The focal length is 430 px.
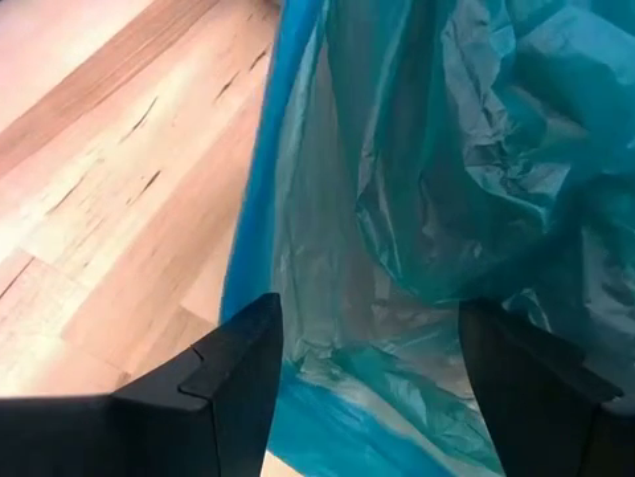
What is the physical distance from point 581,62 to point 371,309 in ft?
0.235

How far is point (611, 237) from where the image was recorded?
8.1 cm

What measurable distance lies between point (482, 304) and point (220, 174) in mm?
235

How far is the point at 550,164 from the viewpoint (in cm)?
8.4

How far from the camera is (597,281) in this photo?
3.25 inches

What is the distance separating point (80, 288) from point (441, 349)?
212 mm

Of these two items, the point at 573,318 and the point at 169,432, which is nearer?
the point at 169,432

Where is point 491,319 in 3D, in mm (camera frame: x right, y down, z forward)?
(36, 17, 87)

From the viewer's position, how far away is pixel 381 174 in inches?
4.06

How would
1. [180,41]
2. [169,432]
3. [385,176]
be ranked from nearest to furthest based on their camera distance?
[169,432] → [385,176] → [180,41]

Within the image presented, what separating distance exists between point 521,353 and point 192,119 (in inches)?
10.85

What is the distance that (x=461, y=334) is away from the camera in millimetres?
101

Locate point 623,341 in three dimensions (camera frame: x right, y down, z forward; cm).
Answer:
(6.0, 2.0, 7.9)

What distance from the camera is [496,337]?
8.3 centimetres

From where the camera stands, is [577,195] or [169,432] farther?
[577,195]

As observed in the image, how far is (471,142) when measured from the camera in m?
0.090

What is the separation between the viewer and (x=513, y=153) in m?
0.087
